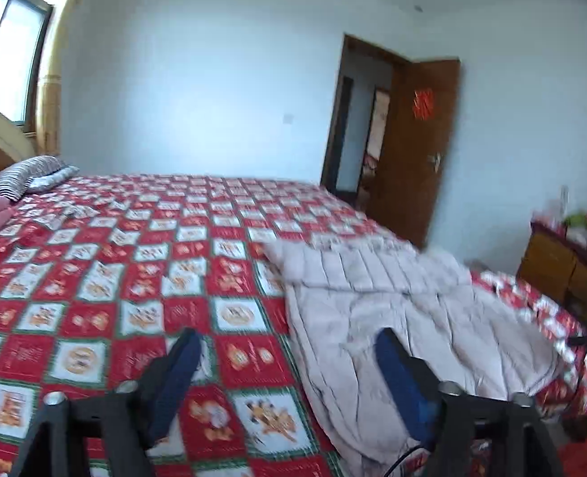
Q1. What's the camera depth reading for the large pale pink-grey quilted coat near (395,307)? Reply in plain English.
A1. It's roughly 44 cm from the lens.

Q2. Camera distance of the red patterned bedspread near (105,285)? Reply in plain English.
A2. About 41 cm from the camera.

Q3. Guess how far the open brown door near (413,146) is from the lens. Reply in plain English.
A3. 250 cm.

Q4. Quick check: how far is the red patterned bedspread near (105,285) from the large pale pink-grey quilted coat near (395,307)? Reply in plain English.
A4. I'd say 52 cm.

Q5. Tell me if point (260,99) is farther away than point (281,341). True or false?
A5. True.

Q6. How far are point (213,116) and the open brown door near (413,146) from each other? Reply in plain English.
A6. They're about 191 cm apart.

